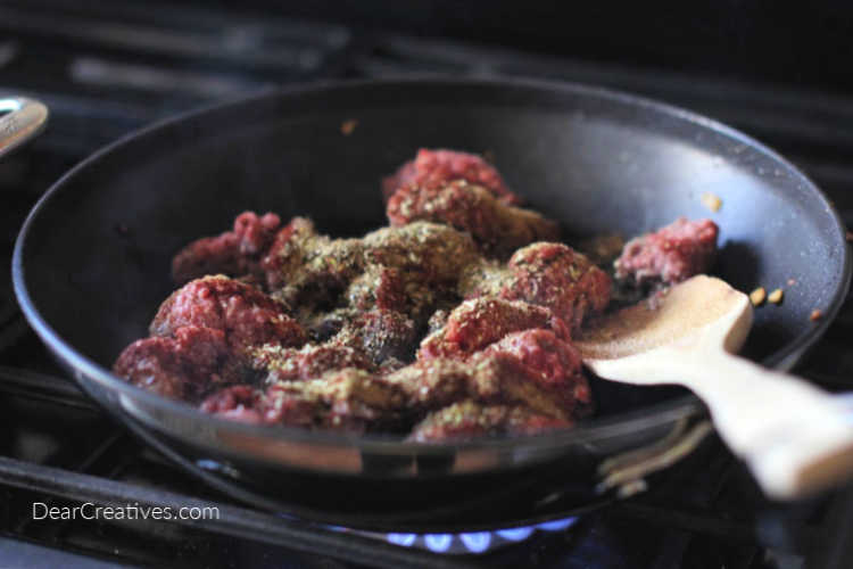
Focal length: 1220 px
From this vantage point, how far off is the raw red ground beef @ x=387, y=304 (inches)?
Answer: Roughly 16 inches from the viewpoint.
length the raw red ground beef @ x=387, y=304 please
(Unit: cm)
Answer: around 19 centimeters
